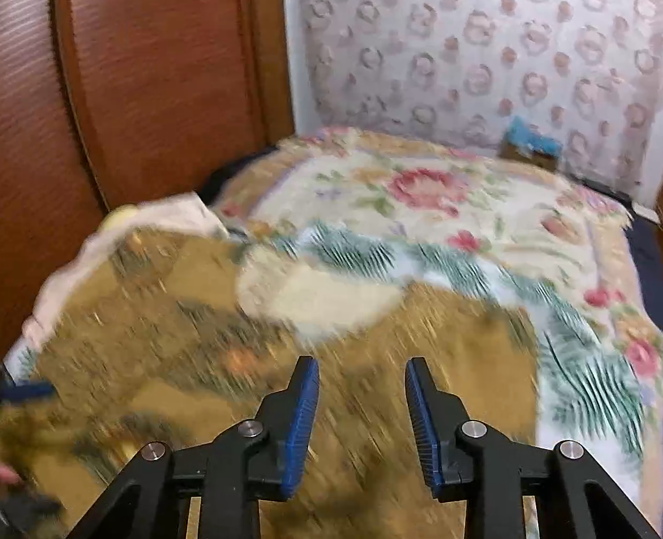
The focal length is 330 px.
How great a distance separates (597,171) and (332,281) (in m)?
1.864

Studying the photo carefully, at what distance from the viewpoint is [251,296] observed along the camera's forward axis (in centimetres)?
32.1

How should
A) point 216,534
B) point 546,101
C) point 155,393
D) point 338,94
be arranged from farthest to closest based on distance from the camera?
point 338,94, point 546,101, point 155,393, point 216,534

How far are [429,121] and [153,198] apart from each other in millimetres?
1536

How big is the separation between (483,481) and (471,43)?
1920 millimetres

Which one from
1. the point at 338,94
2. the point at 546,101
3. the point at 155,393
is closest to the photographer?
the point at 155,393

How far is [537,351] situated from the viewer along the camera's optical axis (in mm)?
240

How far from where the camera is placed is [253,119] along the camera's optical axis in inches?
46.86

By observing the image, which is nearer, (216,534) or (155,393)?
(216,534)

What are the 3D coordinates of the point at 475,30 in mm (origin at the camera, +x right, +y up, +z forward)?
(715, 1267, 1288)

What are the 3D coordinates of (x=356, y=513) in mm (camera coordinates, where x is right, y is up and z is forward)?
(12, -150, 165)

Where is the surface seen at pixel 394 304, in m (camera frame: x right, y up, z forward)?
(0.057, -0.031, 0.297)

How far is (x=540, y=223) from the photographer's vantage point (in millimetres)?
834

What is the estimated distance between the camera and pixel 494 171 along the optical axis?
107.4 cm

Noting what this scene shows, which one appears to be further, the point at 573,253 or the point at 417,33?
the point at 417,33

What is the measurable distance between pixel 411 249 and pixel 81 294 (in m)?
0.584

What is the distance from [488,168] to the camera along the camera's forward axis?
1091 millimetres

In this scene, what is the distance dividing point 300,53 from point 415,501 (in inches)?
88.09

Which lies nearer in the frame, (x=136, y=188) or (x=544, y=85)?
(x=136, y=188)

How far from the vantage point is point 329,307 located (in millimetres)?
302

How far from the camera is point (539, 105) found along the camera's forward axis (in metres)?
1.365

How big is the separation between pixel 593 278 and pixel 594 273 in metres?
0.024

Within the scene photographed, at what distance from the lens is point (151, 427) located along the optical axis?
212 millimetres
